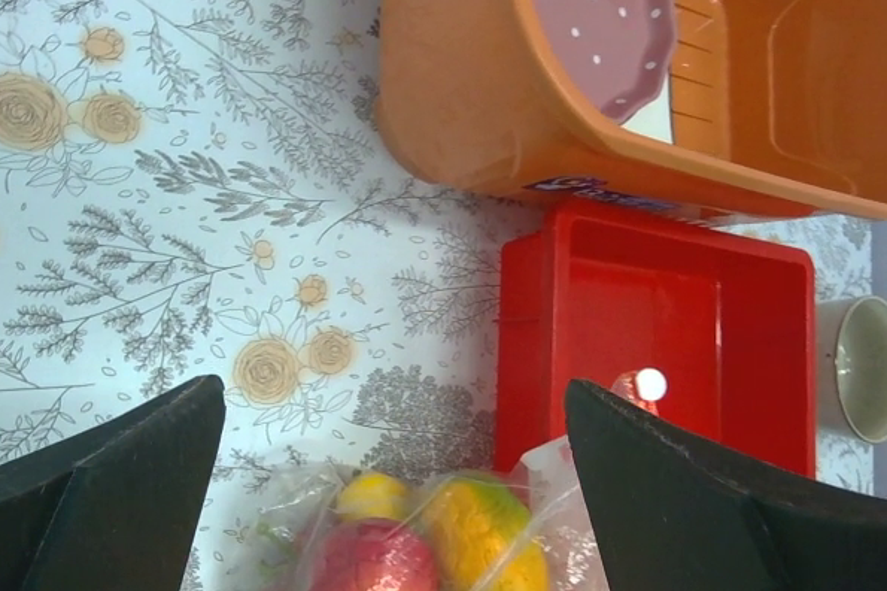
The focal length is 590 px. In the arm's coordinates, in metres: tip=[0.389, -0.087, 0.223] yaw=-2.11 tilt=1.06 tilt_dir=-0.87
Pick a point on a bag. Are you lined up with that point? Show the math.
Bag: pixel (567, 533)
Where the gripper would land, going straight down: (214, 382)
Offset right in the image ≈ 0.152 m
Offset up in the image ≈ -0.075 m
Image right, in the arm's axes = (cos(yaw), sin(yaw)) = (cos(-2.11), sin(-2.11)) = (-0.513, -0.858)
Image up, in the arm's axes = (-sin(yaw), cos(yaw)) = (0.858, -0.513)
Move = offset right × image right + offset up × image up = 0.152 × (-0.513, -0.858) + (-0.075) × (0.858, -0.513) = (-0.142, -0.092) m
Goal = tip + move = (0.389, -0.087) + (-0.142, -0.092) = (0.247, -0.179) m
Distance to move = √((-0.142)² + (-0.092)²) = 0.169 m
Lined up (within 0.02 m)? 0.169 ≥ 0.02, so no
